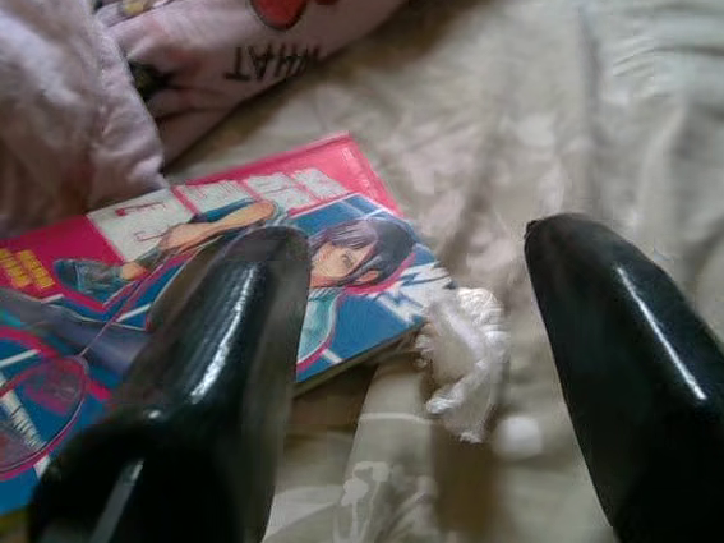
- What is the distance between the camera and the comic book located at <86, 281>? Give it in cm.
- Around 26cm.
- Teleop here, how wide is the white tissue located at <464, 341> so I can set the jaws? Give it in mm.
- Around 33mm.
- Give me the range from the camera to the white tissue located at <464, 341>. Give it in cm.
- Around 23cm.
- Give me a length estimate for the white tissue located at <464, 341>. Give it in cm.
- Around 7cm.
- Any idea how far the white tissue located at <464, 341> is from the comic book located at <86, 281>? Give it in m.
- Around 0.19m.
